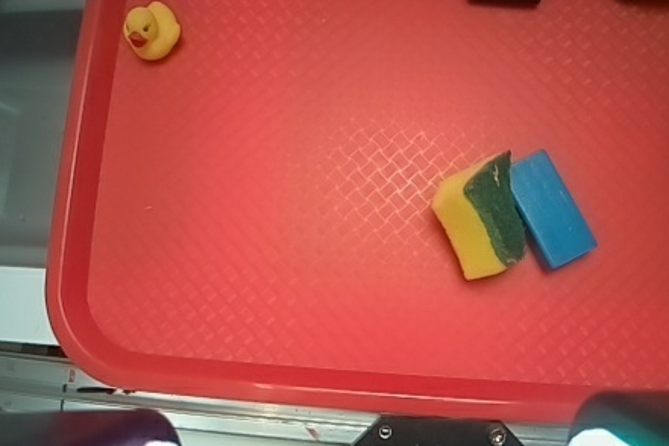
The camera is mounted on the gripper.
<question>What is the distance between the camera and the blue block?</question>
<answer>I'd say 265 millimetres.</answer>
<question>How wide should I open the fingers to get around the blue block?</question>
<answer>Roughly 30 millimetres.</answer>
<question>How long is the blue block?</question>
<answer>It's 61 millimetres long.</answer>
<question>Please report the distance between the lens and the green sponge.</question>
<answer>246 millimetres from the camera.</answer>
